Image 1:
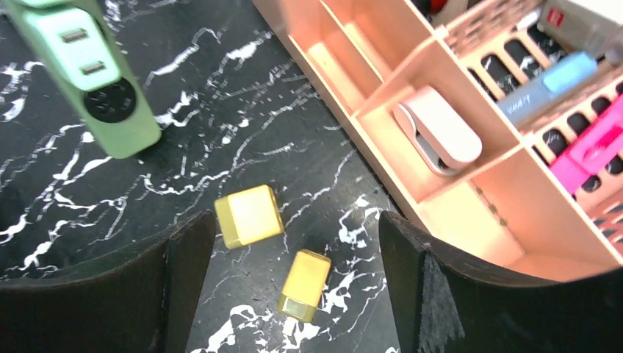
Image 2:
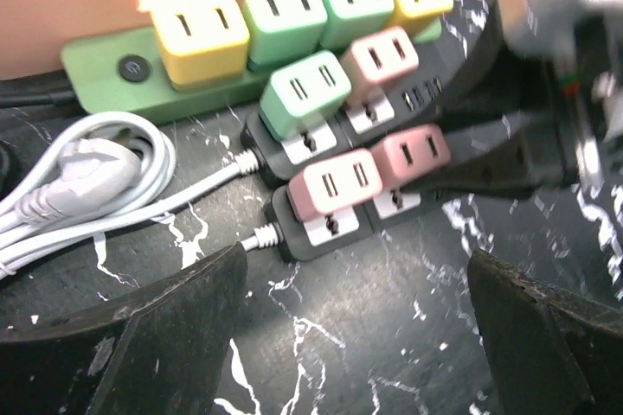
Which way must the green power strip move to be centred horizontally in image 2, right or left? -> right
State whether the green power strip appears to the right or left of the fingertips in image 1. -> left
